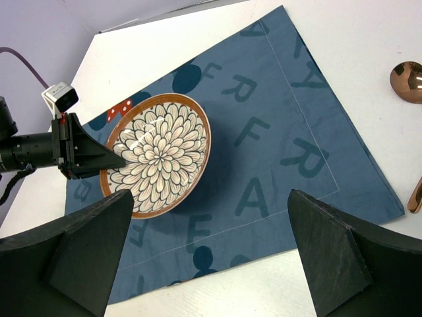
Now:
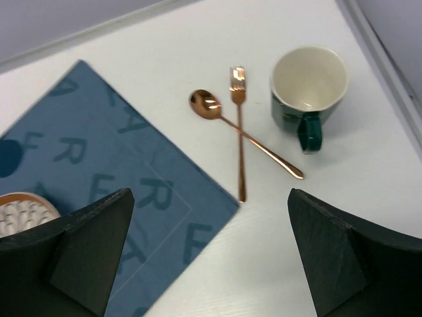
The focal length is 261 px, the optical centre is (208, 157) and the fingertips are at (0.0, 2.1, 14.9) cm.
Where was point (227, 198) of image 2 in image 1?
[392, 198]
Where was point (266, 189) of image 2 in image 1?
out of view
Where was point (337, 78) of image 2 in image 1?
out of view
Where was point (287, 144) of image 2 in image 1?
out of view
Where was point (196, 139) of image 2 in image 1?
[380, 119]
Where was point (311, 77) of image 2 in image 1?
out of view
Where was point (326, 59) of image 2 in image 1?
out of view
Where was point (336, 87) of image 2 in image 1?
out of view
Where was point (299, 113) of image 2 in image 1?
out of view
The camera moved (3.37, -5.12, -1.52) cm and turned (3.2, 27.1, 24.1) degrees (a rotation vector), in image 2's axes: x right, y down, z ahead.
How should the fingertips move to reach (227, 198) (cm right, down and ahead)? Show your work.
Same point in image 1: (392, 198)
Lens distortion: small
Without the rotation = (392, 198) rotated by (-3.2, -27.1, -24.1) degrees = (251, 162)
Parallax in y = 162 - 198 = -36 px
Pixels from centre = 162 - 157 = 5 px
Depth = (focal length * move down - pixels from centre * move ahead) / parallax = (261 * (-5.12) - 5 * (-1.52)) / (-36) = (-1336.32 - (-7.6)) / (-36) = -1328.72 / (-36) = 36.9 cm
Right of the camera = (x - centre x) * depth / focal length = (227 - 208) * 36.9 / 261 = 2.7 cm
Down from the camera = (y - centre y) * depth / focal length = (198 - 157) * 36.9 / 261 = 5.8 cm
Offset = (right, down, depth) - fingertips = (2.7, 5.8, 36.9) - (0.0, 2.1, 14.9) = (2.7, 3.7, 22.0) cm
Is that point where the fingertips would close? no
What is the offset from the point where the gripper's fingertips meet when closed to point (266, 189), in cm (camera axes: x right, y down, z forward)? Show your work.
Same point in image 1: out of view, so can't triangulate
Depth by eye: about 36.6 cm
Right of the camera = (x - centre x) * depth / focal length = (266 - 208) * 36.6 / 261 = 8.1 cm
Down from the camera = (y - centre y) * depth / focal length = (189 - 157) * 36.6 / 261 = 4.5 cm
Offset = (right, down, depth) - fingertips = (8.1, 4.5, 36.6) - (0.0, 2.1, 14.9) = (8.1, 2.4, 21.7) cm
Is that point where the fingertips would close? no
